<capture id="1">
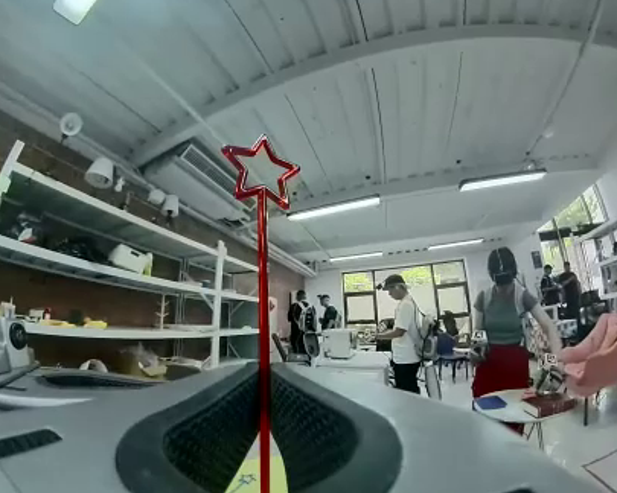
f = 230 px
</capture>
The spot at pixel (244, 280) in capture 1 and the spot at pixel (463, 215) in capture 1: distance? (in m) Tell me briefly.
~4.43 m
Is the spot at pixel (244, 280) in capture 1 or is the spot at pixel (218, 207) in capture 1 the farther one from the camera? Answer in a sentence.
The spot at pixel (244, 280) in capture 1 sits farther back.
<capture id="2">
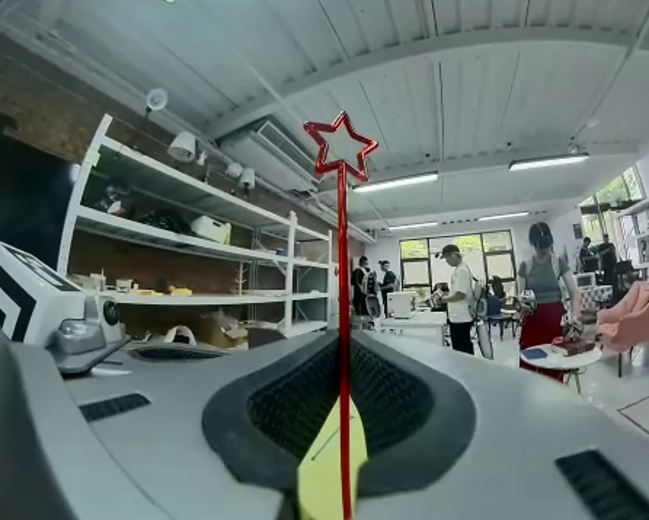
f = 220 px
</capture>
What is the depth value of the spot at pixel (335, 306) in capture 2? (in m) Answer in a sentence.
It's about 3.79 m away.
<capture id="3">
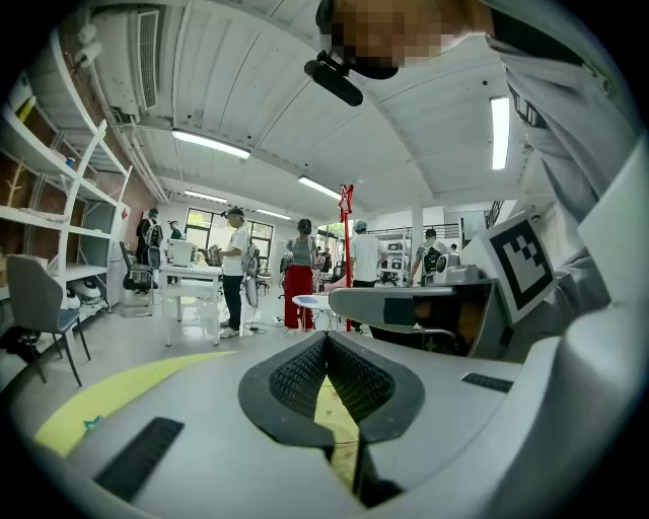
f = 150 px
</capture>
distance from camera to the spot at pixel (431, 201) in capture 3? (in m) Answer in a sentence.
The camera is 3.29 m from the spot at pixel (431, 201) in capture 3.
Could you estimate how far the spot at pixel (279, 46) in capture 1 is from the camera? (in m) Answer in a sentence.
The spot at pixel (279, 46) in capture 1 sits about 1.39 m away.
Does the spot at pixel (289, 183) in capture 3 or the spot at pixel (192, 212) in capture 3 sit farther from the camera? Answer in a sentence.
The more distant is the spot at pixel (192, 212) in capture 3.
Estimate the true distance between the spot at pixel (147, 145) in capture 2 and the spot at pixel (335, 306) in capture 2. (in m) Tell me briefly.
Around 3.44 m.
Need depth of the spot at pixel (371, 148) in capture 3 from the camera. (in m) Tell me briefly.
About 2.23 m.
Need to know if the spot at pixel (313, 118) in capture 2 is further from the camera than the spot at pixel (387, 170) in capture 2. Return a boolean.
False
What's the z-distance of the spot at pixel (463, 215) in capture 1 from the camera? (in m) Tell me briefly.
Depth: 4.31 m.
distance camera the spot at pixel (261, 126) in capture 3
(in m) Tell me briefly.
Maybe 1.86 m.
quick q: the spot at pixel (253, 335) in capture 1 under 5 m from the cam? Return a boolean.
True
